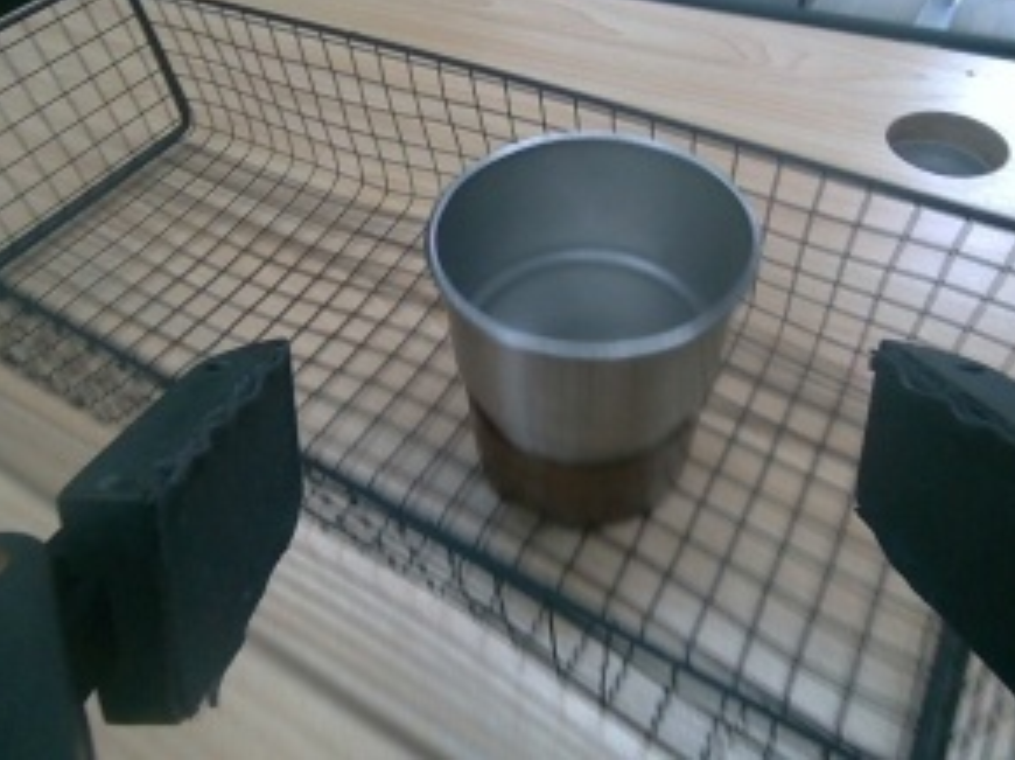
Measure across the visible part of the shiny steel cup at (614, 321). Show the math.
Real size ≈ 8.6 cm
Edges: (564, 138), (650, 449)
Size in pixels = √((650 - 564)² + (449 - 138)²) = 323 px
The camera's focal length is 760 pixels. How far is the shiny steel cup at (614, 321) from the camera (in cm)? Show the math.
Depth = focal length · real size / size in pixels = 760 · 8.6 / 323 = 20.2 cm
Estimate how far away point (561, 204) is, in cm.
21.8
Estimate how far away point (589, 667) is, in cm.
19.7
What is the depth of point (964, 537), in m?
0.076
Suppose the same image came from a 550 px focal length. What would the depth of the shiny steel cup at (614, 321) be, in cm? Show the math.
Depth = focal length · real size / size in pixels = 550 · 8.6 / 323 = 14.6 cm
